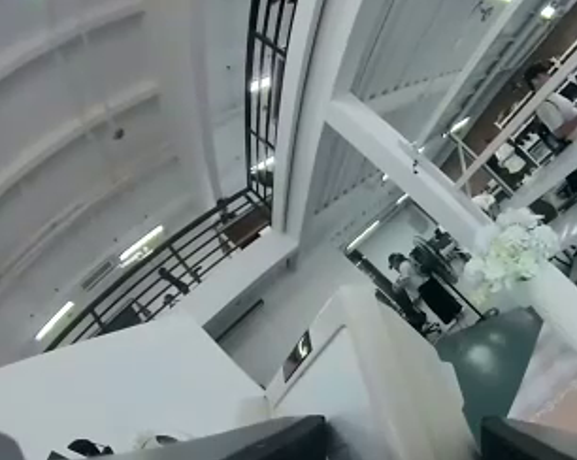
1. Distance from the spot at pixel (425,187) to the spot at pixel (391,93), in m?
Just about 1.738 m.
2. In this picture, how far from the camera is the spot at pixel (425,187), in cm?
Close to 195.0 cm.
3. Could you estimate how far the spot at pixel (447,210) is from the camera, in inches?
Looks like 74.1 in.
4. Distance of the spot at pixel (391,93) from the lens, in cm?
310.9 cm from the camera.
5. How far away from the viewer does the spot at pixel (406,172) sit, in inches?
About 80.1 in from the camera.
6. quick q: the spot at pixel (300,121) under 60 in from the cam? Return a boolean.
false
